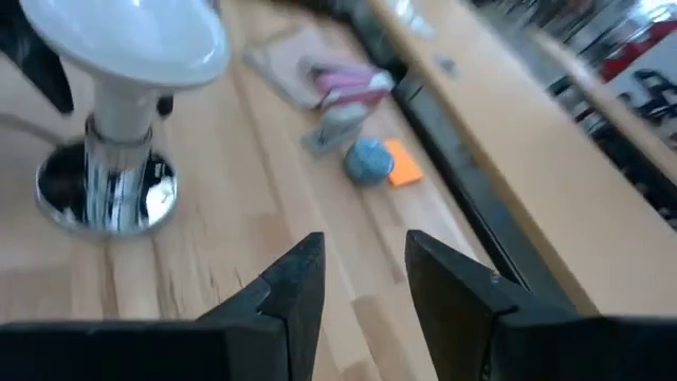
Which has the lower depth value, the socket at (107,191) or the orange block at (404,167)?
The socket.
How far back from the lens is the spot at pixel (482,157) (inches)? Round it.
23 inches.
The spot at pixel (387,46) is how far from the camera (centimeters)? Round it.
74 centimeters.
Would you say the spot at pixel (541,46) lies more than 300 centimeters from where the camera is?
Nope.
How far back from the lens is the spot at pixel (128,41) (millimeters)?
159 millimeters.
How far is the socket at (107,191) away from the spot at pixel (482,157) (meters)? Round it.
0.54 meters.
